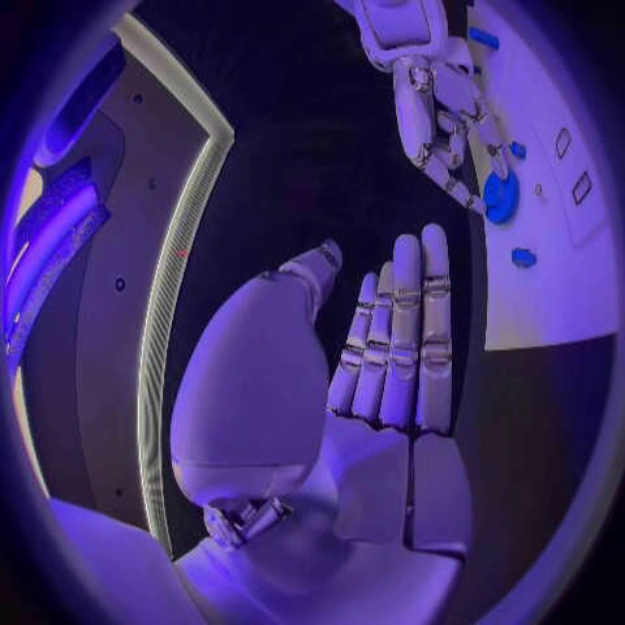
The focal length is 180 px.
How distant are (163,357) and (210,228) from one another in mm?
877

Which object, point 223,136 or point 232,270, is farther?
point 223,136

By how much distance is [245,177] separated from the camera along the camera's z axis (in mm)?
1121

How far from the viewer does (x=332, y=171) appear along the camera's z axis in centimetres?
78.0

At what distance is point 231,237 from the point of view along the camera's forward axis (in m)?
1.03

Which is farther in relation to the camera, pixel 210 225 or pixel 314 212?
pixel 210 225

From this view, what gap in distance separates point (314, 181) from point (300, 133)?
475mm

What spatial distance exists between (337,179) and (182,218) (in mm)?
1349

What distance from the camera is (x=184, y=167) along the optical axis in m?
1.17

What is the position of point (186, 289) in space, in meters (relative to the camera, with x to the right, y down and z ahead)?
(-1.006, -0.142, 1.153)

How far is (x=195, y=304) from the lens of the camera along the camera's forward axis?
1062 mm

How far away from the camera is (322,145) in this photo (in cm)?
85.1

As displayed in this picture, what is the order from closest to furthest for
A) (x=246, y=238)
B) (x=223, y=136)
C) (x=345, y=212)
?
1. (x=345, y=212)
2. (x=246, y=238)
3. (x=223, y=136)

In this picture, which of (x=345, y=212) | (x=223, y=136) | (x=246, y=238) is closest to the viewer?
(x=345, y=212)

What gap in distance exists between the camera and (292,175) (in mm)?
899

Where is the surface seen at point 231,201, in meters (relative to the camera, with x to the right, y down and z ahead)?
(-0.633, -0.667, 1.129)

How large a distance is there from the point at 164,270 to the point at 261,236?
3.022 ft

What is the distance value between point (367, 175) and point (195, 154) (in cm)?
175.7

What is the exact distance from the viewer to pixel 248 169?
3.714ft

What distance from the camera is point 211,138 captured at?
136.9 centimetres

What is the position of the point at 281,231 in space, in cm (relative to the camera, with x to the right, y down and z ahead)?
(-17.2, -33.1, 84.9)

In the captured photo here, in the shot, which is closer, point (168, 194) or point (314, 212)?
point (314, 212)

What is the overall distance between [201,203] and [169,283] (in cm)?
64.9
